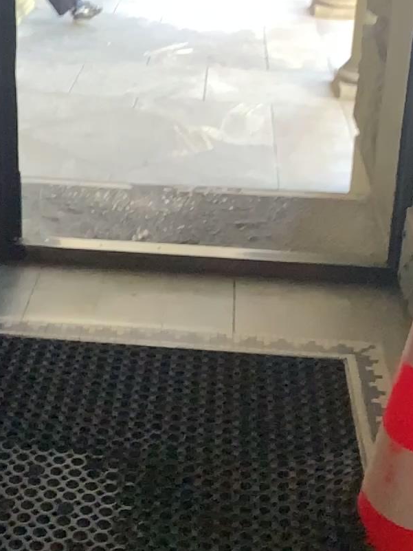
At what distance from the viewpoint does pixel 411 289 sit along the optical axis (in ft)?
11.0

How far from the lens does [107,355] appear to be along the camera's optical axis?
115 inches

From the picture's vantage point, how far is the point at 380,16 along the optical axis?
179 inches

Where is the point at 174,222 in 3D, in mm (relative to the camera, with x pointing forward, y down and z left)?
(3670, -178, 107)

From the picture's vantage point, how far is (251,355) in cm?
296

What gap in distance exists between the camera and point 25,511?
2.34 metres

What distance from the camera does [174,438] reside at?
2614mm

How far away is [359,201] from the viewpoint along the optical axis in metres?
3.90

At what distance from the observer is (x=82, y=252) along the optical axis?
3480 mm

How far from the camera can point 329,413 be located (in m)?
2.74
